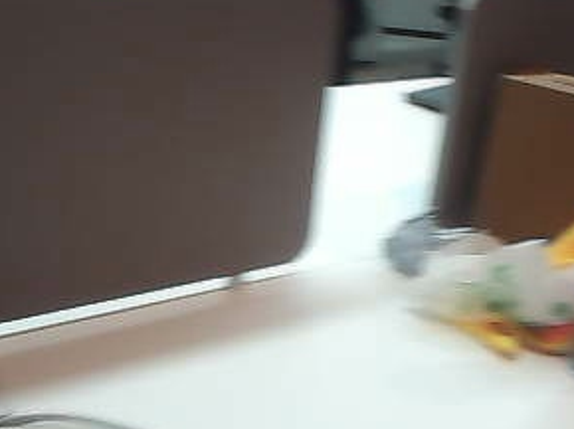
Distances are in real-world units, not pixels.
How far are pixel (24, 58) and pixel (379, 196) from each other? Tell me briefly.
Answer:
Somewhere around 59.6 cm.
Which of pixel (117, 16) and pixel (173, 279) is at the greater distance from the camera? Answer in a sentence.
Answer:
That would be pixel (173, 279).
Give the 3D distance separating pixel (117, 16) and pixel (341, 145). Answer in a sentence.
Answer:
It comes to 67.9 cm.
Say how far pixel (428, 46) is from pixel (173, 279). Tell me briefly.
Answer:
Straight line: 358.0 cm.
